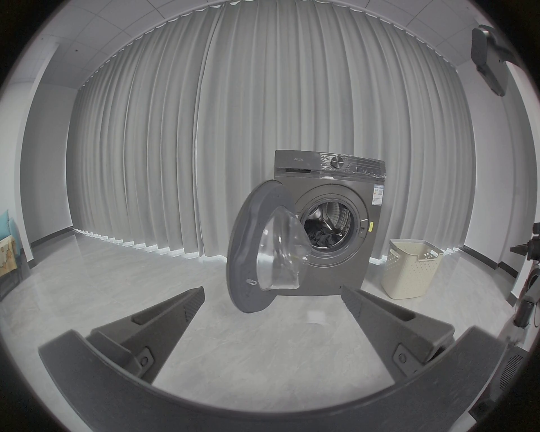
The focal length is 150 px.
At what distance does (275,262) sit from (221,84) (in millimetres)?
1349

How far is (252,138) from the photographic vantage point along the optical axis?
0.996m

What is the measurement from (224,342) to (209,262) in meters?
0.769

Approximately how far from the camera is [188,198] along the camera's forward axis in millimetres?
1153

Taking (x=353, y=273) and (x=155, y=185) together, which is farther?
(x=155, y=185)

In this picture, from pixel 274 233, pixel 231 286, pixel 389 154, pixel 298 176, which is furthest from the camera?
pixel 389 154

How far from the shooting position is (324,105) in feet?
3.098

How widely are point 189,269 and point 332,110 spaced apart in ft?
5.607

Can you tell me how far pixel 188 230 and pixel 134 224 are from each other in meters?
0.754

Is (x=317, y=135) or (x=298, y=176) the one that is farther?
(x=317, y=135)

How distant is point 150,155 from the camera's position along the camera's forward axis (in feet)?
3.491

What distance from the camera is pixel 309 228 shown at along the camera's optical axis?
0.948 metres

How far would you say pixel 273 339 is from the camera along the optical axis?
0.559 meters

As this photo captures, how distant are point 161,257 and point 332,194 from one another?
1546 millimetres

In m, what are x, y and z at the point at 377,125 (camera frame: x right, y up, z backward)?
(0.869, 0.729, -0.889)

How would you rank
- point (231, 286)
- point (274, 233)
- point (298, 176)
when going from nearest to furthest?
point (231, 286) < point (274, 233) < point (298, 176)

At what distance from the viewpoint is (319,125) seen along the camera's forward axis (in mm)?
1019

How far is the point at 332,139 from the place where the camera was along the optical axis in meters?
0.996

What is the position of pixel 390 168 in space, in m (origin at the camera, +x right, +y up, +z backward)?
(1.041, 0.406, -0.991)

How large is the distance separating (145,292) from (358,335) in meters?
1.316

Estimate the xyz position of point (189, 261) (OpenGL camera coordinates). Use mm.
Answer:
(-725, -416, -1199)

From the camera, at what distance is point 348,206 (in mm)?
691

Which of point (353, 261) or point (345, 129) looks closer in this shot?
point (353, 261)
